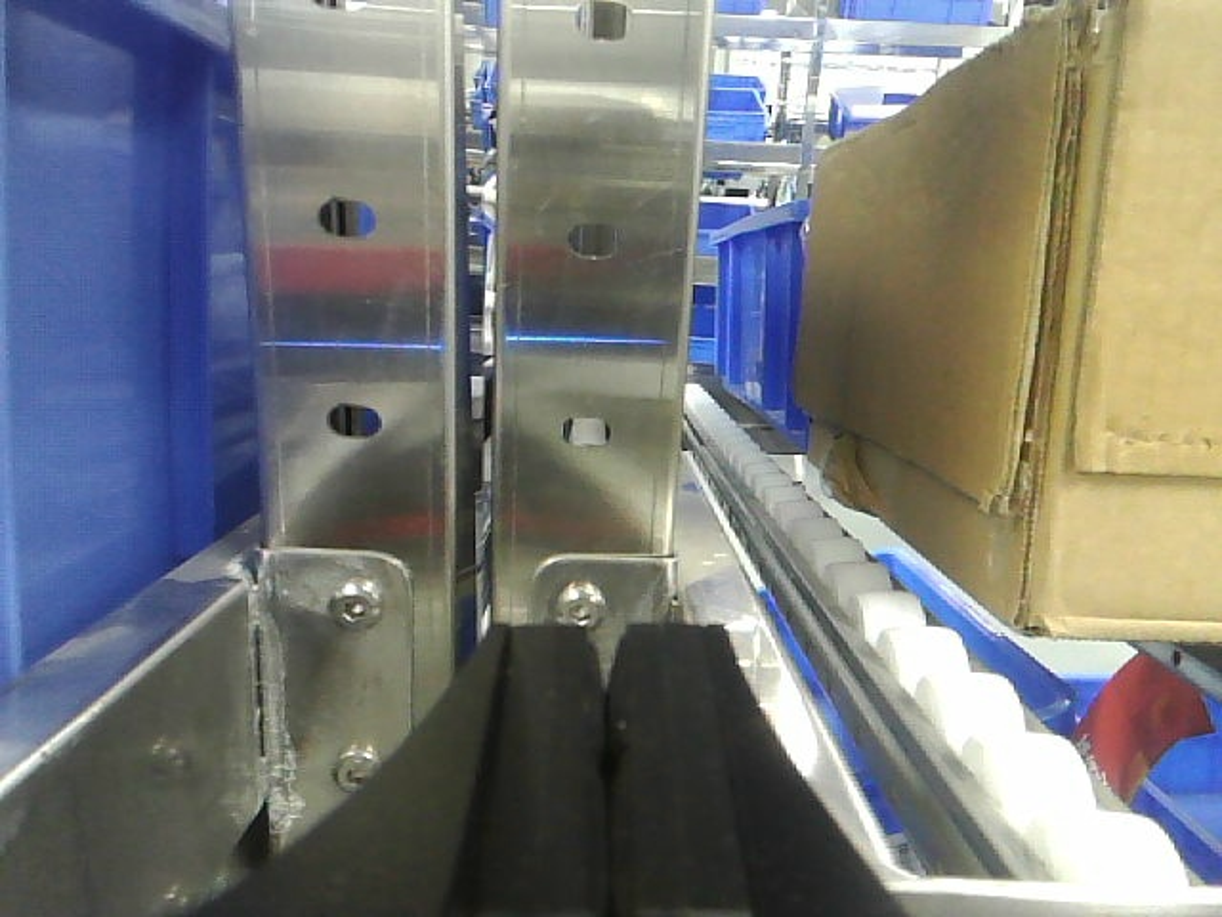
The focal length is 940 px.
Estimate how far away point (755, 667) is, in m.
0.208
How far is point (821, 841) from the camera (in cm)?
7.3
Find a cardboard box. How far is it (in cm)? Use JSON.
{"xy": [1007, 381], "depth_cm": 28.9}
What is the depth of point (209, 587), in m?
0.236
